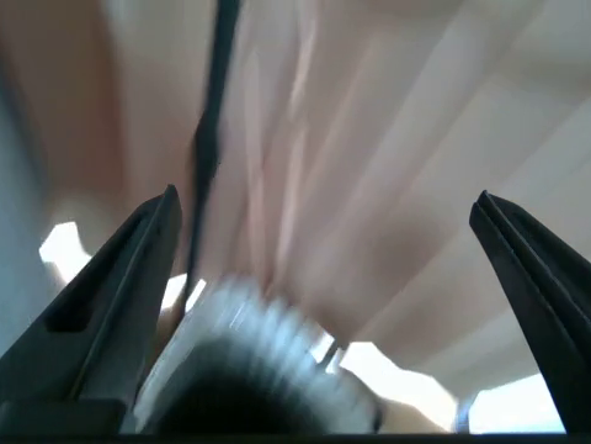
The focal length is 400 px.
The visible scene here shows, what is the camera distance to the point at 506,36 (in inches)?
18.01

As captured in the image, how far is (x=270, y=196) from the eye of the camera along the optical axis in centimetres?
74.5

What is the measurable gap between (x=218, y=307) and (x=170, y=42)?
1.446 feet

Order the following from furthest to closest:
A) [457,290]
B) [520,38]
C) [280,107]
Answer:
[457,290]
[280,107]
[520,38]

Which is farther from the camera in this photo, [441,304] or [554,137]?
[441,304]

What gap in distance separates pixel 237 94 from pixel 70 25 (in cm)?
23.9

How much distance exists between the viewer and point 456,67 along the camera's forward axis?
498 mm

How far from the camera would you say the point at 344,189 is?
709 millimetres

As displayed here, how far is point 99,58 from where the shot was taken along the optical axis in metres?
0.584

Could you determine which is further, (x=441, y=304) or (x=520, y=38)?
(x=441, y=304)

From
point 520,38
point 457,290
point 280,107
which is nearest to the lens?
point 520,38

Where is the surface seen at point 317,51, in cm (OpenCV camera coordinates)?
(2.8, -21.8, 51.7)

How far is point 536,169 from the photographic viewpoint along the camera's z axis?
588 millimetres

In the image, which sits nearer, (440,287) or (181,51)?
(181,51)

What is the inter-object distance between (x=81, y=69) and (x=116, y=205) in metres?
0.335

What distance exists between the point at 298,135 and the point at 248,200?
7.67 inches

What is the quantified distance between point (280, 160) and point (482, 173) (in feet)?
1.045

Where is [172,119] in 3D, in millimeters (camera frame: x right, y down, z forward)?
(-194, -163, 645)

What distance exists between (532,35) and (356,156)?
280 millimetres

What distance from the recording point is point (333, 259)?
0.858m

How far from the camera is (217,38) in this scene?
0.316 m

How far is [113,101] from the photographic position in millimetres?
645

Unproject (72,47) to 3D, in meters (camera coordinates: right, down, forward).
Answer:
(-0.318, -0.248, 0.577)
